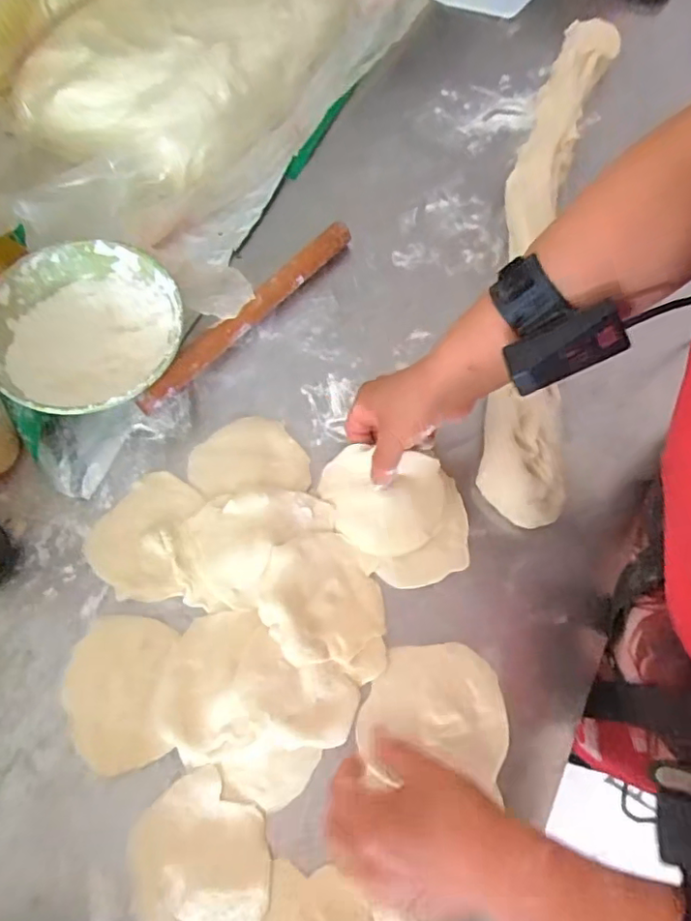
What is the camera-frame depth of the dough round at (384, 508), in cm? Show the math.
Opposite edges: (318, 493), (446, 493)
Real size across the view ≈ 11.0 cm
Size in the image = 446 - 318 = 128 px
Focal length ≈ 570 px
Distance = focal length × real size / size in the image = 570 × 11.0 / 128 = 49.0 cm
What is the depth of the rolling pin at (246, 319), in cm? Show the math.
Opposite edges: (138, 405), (348, 231)
Real size across the view ≈ 26.9 cm
Size in the image = √((348 - 138)² + (405 - 231)²) = 273 px
Distance = focal length × real size / size in the image = 570 × 26.9 / 273 = 56.2 cm
